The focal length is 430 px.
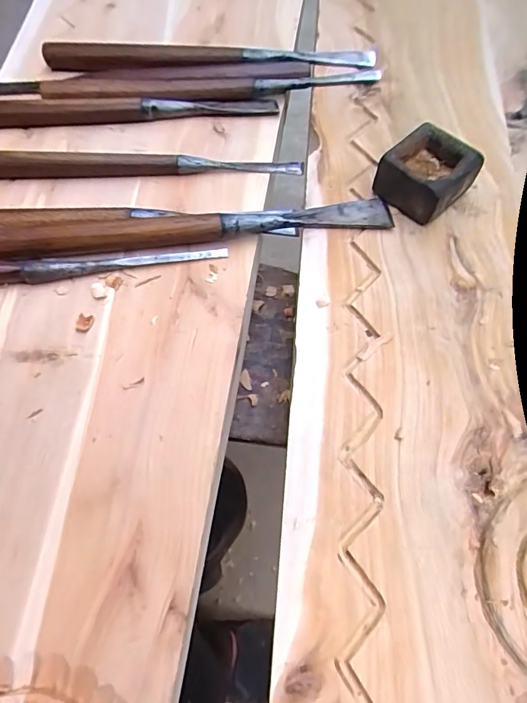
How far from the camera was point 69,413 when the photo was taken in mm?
231

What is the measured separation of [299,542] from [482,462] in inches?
3.85

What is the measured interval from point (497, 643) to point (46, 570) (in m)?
0.201

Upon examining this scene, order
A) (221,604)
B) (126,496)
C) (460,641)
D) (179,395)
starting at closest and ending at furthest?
(460,641), (126,496), (179,395), (221,604)

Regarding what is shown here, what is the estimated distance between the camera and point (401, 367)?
0.232 m

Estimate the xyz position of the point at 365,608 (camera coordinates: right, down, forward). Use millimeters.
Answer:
(44, 111, 188)

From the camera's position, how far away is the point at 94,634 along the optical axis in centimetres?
18.7

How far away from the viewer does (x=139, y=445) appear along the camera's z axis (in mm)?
224

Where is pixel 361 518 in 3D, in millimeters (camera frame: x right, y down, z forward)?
(46, 78, 203)

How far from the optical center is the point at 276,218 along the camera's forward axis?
0.269 metres

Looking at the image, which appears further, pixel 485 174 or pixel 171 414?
pixel 485 174

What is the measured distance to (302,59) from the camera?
34.3cm

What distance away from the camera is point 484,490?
0.210 m

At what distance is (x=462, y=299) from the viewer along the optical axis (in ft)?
0.821

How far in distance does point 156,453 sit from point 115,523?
3.7 centimetres

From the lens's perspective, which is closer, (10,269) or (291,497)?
(291,497)

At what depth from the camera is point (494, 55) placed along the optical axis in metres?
0.350

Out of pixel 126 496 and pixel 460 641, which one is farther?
pixel 126 496

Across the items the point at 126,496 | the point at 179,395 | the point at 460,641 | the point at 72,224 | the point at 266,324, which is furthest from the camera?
the point at 266,324

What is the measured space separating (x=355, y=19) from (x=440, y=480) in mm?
395

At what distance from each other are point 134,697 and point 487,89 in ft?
1.434

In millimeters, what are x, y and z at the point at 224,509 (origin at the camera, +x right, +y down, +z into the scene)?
(-32, 128, 349)

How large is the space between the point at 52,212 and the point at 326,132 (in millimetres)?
195
